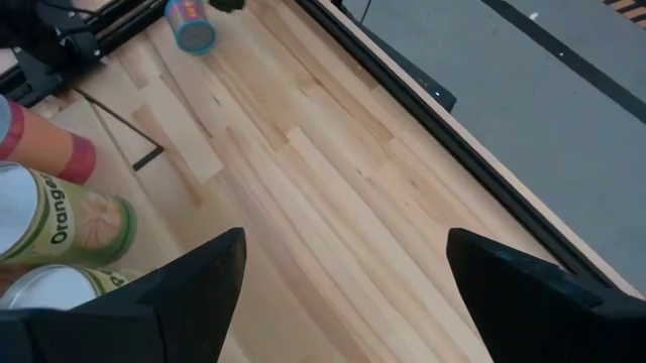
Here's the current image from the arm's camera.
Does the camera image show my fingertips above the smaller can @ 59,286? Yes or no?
Yes.
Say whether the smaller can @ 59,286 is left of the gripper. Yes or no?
Yes.
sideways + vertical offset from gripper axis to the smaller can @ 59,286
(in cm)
16.8 to the left; 7.2 down
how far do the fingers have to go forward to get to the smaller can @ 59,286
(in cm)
6.5
